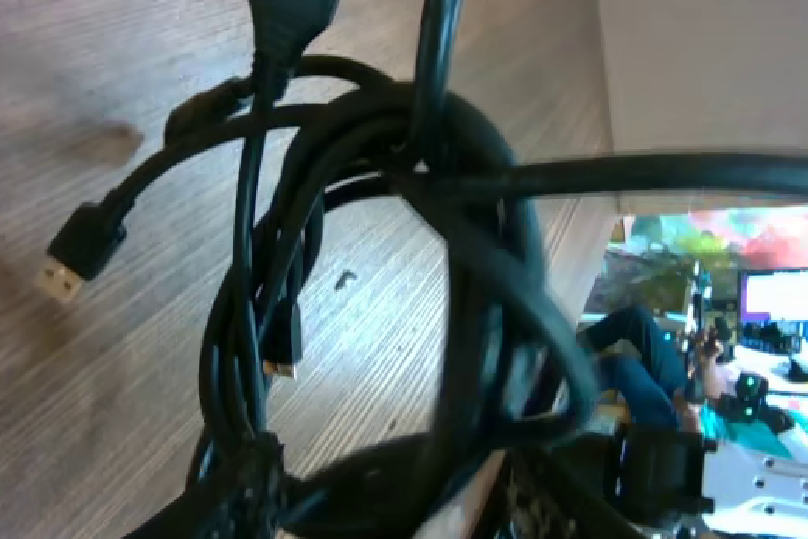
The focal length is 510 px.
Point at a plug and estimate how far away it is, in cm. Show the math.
Pixel: (89, 238)
Endpoints: (55, 236), (100, 269)
Size in pixels = √((100 − 55)² + (269 − 236)²) = 56 px
Physical size ≈ 1.6 cm
Depth = focal length × physical size ÷ size in pixels = 510 × 1.6 ÷ 56 = 14.6 cm
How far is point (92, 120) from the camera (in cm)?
17.0
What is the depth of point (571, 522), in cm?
6.4
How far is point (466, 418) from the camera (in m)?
0.09
